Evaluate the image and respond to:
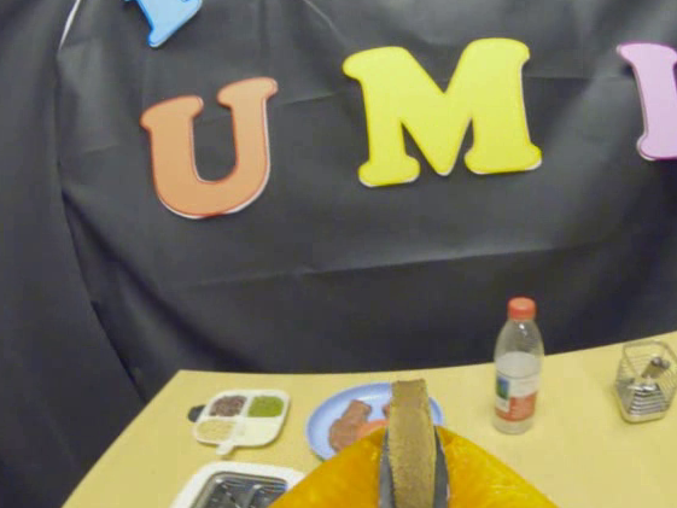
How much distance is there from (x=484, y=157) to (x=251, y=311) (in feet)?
2.02

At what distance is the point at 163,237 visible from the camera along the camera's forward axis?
832 millimetres

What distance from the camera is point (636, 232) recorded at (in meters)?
0.64

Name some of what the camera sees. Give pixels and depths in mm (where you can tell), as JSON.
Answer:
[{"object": "small glass jar", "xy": [646, 381]}, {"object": "wooden table", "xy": [638, 469], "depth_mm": 296}, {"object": "white divided tray", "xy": [240, 418], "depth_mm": 604}, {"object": "red cap", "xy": [523, 309], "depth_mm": 415}]

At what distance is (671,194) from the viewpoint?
0.59 m

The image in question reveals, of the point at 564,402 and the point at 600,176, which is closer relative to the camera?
the point at 564,402

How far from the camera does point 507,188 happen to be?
0.69 meters

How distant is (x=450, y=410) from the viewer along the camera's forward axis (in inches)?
21.57

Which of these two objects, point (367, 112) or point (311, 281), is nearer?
point (367, 112)

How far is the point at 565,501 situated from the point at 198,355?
0.86 meters

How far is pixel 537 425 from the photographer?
45.6cm

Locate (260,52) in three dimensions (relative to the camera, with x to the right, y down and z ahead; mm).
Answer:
(-194, -490, 720)

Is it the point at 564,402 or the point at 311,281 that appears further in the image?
the point at 311,281

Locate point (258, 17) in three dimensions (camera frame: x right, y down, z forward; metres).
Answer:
(-0.213, -0.594, 0.696)

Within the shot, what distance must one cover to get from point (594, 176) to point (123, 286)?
3.616ft

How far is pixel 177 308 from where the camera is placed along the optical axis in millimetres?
867

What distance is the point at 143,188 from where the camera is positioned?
809 millimetres

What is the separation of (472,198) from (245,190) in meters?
0.46
